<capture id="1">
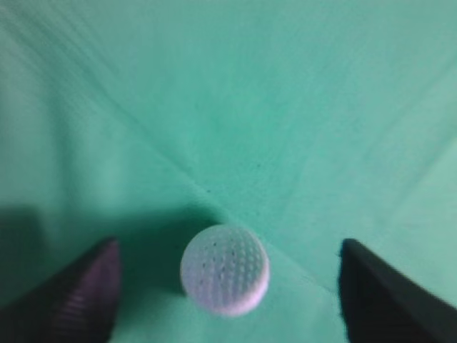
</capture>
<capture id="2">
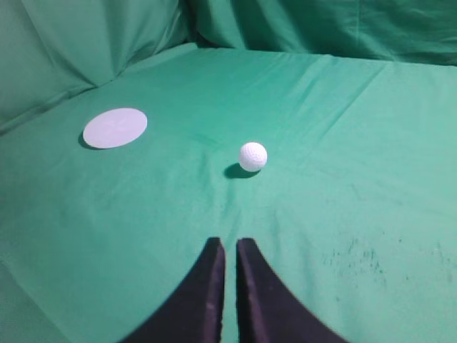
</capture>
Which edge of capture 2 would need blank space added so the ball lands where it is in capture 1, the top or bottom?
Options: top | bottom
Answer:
top
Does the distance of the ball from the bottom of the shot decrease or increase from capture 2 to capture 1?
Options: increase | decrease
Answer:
decrease
